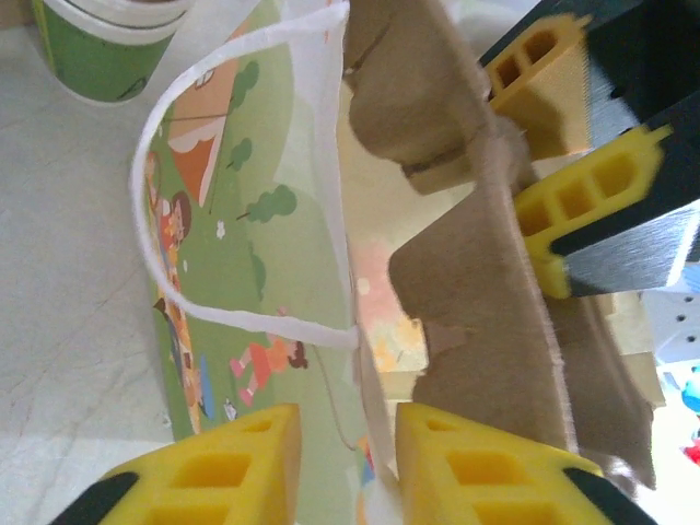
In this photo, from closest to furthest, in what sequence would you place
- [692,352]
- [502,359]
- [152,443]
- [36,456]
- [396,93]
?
1. [502,359]
2. [396,93]
3. [36,456]
4. [152,443]
5. [692,352]

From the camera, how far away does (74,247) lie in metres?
0.28

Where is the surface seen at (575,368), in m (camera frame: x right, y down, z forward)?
(0.077, 0.035, 0.142)

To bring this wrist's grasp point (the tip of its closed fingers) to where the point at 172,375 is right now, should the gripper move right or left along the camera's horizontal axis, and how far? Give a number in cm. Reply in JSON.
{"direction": "left", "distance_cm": 11.6}

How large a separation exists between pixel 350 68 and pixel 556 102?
73 millimetres

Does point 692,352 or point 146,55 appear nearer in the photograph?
point 146,55

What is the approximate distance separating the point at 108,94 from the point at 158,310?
15.2 centimetres

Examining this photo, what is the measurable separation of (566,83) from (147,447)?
312mm

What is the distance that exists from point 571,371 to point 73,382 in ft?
0.93

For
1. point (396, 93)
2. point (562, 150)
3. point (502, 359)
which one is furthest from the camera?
point (562, 150)

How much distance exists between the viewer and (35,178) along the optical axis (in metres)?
0.28

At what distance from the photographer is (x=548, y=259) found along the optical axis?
0.12m

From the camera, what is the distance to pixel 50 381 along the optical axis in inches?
10.41

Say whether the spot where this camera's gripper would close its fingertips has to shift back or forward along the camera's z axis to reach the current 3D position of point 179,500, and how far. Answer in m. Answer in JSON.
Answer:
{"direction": "back", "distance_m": 0.035}

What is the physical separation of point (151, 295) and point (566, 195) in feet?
0.90

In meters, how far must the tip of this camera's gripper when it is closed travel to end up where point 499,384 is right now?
0.04

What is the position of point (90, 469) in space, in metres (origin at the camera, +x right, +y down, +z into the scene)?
(-0.159, 0.129, 0.267)

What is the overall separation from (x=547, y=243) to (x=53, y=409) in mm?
292

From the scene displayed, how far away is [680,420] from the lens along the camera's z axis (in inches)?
28.27

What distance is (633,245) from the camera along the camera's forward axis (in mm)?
113

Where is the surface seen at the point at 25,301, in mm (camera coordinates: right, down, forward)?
(-198, 23, 265)

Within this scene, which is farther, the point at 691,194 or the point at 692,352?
the point at 692,352

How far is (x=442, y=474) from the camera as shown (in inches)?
2.44

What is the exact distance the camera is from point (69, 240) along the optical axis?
28.4cm

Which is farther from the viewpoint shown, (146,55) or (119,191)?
(119,191)

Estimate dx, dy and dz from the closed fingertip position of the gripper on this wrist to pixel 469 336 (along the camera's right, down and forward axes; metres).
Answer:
(0.031, -0.017, 0.015)

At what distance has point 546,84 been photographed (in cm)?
14.1
